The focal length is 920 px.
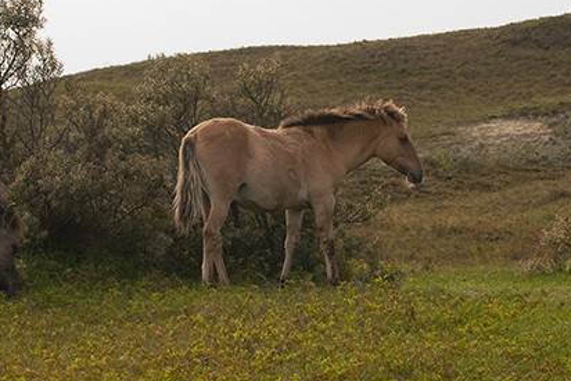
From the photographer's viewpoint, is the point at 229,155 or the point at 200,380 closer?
the point at 200,380

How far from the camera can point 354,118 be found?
1626 cm

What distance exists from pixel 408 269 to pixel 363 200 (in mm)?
3929

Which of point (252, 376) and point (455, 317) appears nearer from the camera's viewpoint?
point (252, 376)

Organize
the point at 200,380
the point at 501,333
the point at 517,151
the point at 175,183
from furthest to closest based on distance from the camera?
the point at 517,151 > the point at 175,183 > the point at 501,333 > the point at 200,380

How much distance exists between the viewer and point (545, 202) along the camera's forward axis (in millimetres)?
32363

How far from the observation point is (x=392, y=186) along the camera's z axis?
38220 mm

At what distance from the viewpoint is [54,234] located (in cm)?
1651

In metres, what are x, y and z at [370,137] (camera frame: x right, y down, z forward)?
(1.52, -0.94, 16.41)

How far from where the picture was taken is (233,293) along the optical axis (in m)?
13.8

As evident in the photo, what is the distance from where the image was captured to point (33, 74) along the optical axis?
1867 cm

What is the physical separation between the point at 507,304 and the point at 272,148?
186 inches

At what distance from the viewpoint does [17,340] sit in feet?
36.7

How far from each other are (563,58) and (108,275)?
1957 inches

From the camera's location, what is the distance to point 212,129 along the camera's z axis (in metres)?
14.6

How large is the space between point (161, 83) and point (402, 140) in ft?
16.8

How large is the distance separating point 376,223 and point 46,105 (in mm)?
14646

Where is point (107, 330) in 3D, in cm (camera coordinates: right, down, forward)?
(-219, 172, 1155)

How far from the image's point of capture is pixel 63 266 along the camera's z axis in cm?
1580

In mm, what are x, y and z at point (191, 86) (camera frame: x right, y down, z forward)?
(-1875, -2086, 18569)

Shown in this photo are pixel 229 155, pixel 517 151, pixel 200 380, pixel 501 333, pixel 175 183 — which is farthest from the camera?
pixel 517 151

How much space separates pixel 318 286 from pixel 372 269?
8.56 feet
